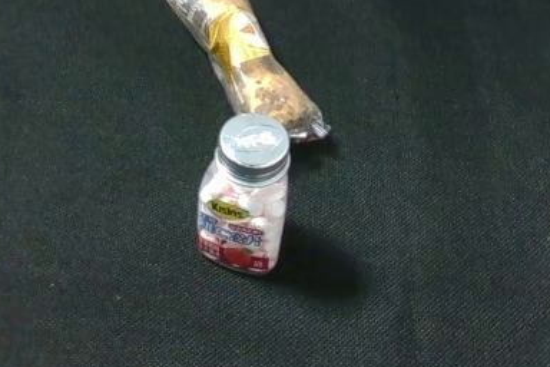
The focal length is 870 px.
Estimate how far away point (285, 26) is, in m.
0.544
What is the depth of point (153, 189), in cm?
45.2
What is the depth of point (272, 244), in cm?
41.1
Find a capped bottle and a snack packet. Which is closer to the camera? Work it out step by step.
Capped bottle: pixel (244, 201), depth ~ 38.5 cm
Snack packet: pixel (244, 59), depth ~ 47.3 cm
Compare the depths: 38.5 < 47.3
Closer to the camera: capped bottle
